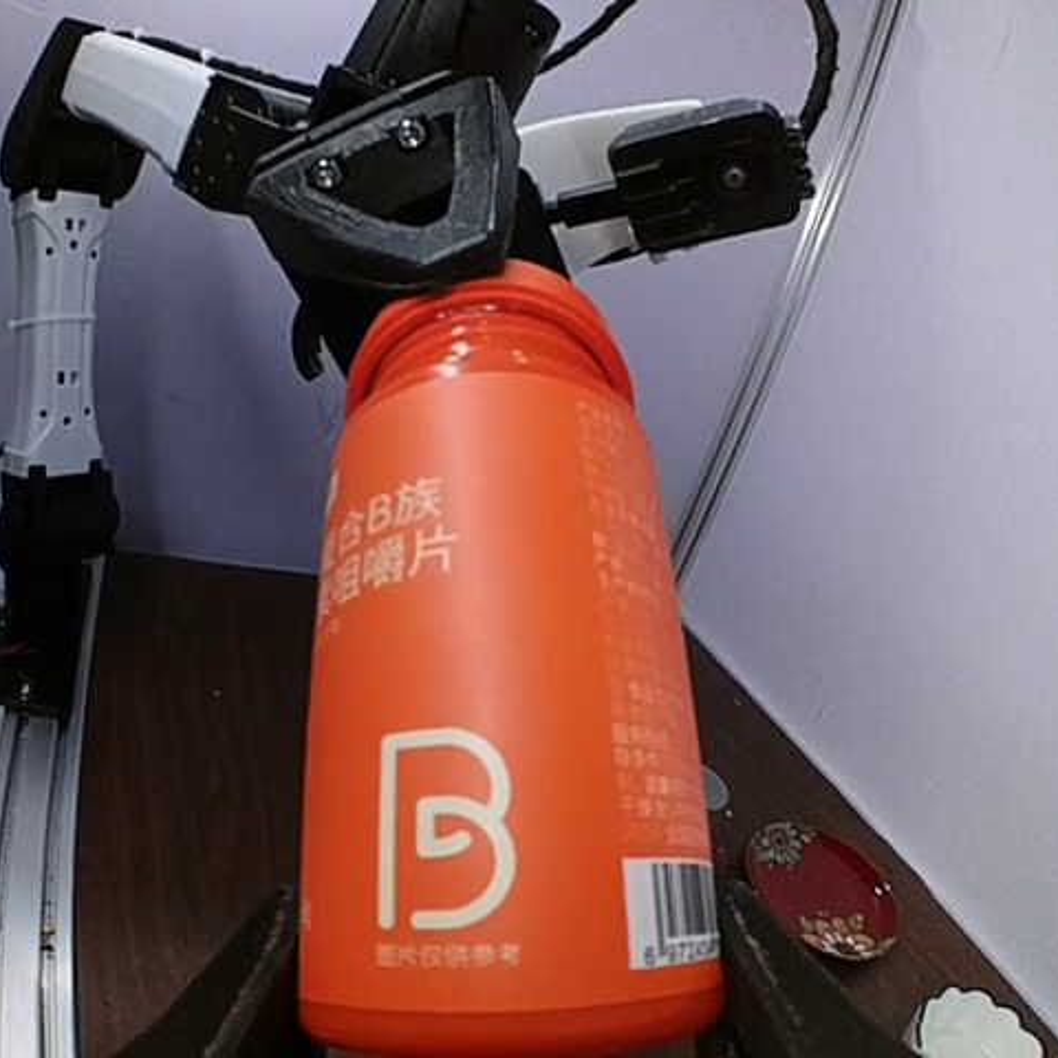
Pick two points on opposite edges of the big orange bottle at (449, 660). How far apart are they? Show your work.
True size ≈ 4.7 cm
Endpoints: (313, 663), (683, 655)
Size in the image = √((683 - 313)² + (663 - 655)²) = 370 px
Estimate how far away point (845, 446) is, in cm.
80.6
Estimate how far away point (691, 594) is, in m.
1.008
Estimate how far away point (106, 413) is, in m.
0.663
